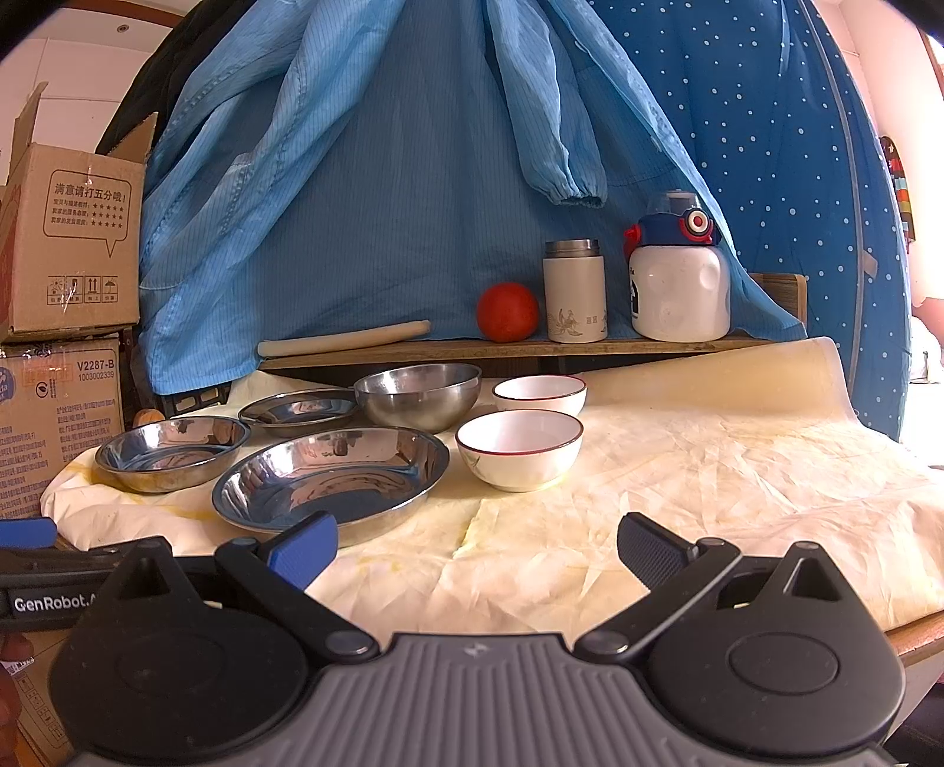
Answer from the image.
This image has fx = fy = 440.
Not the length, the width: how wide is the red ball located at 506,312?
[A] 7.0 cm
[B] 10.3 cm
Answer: A
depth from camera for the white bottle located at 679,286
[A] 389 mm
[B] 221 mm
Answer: A
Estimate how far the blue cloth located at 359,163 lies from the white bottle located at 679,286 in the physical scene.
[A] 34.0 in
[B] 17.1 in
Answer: B
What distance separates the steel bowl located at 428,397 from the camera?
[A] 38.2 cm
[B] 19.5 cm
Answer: A
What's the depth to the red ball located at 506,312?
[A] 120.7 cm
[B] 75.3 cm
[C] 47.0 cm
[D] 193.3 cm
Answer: C
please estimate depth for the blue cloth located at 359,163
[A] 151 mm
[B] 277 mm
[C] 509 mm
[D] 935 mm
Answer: C
